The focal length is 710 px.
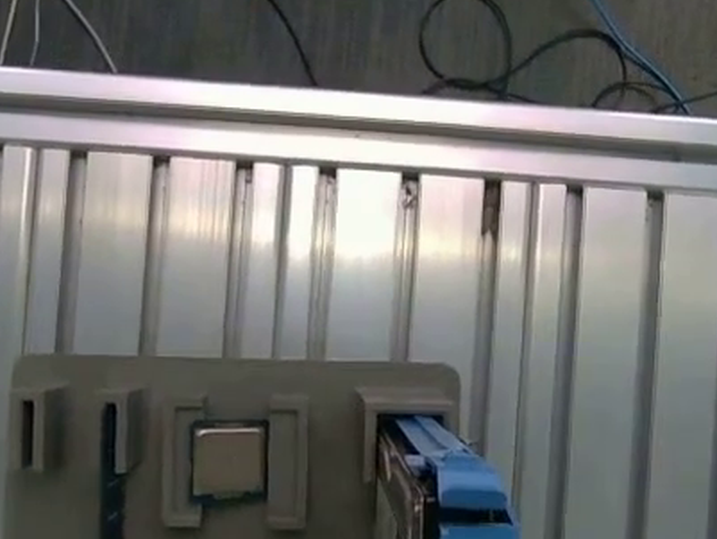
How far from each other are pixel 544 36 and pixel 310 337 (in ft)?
3.415

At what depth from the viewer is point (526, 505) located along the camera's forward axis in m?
0.337

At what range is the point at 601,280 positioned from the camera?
13.72 inches

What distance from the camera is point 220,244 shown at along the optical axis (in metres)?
0.339

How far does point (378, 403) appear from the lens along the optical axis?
0.979 ft

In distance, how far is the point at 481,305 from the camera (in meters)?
0.348

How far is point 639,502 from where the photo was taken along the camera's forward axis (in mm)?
343

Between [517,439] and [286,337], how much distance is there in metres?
0.121

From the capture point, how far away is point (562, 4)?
123.3 centimetres

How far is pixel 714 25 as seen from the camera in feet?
4.100

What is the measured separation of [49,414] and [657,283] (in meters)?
0.291

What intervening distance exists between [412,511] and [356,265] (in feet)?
0.544

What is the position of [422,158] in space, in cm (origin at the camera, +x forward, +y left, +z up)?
(34.7, -3.1, 5.3)

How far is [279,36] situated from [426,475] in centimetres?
111.4

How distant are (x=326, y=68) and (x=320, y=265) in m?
0.922

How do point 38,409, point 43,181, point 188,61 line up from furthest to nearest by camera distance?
point 188,61, point 43,181, point 38,409

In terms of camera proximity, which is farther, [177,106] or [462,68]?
[462,68]

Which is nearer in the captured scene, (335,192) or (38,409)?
(38,409)

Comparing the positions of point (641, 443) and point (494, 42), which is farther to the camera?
point (494, 42)

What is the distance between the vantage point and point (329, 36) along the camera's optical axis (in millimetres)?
1209

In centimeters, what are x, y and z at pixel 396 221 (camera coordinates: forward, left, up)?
(34.5, -1.8, 2.3)

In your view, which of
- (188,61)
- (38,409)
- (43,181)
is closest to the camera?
(38,409)

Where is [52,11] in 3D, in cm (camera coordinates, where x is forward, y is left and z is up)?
(119.2, 51.5, 43.3)
